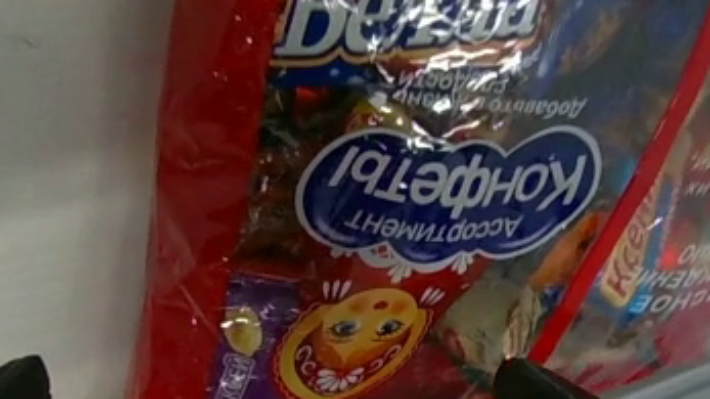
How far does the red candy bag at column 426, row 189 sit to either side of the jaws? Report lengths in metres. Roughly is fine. 0.03 m to the right
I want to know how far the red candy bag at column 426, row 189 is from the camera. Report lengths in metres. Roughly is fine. 0.16 m
